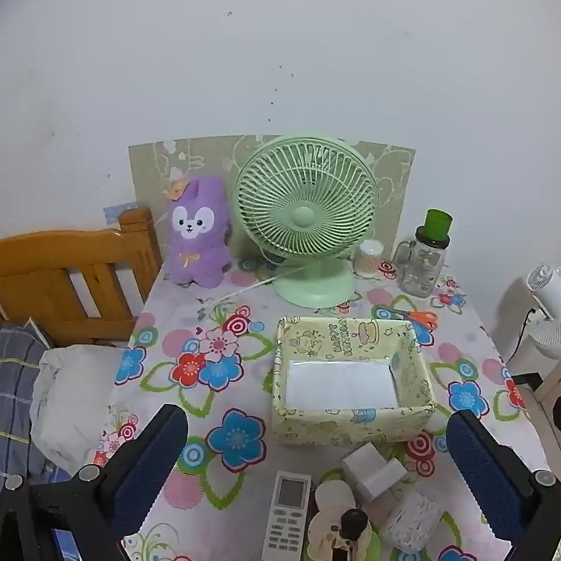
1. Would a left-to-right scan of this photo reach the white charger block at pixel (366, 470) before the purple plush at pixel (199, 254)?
no
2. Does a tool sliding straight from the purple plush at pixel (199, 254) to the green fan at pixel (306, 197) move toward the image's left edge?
no
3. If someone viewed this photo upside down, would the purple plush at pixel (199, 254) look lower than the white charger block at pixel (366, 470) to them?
yes
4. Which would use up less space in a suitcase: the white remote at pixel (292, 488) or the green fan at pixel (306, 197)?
the white remote
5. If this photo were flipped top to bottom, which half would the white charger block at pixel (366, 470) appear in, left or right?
right
